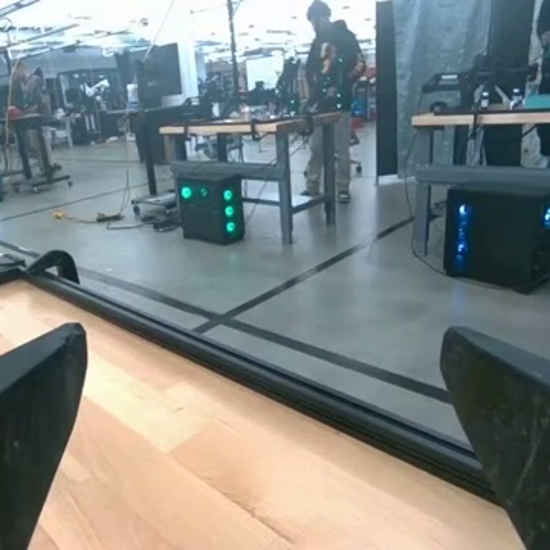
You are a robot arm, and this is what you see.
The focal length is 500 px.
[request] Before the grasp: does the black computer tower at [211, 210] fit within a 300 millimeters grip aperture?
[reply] No.
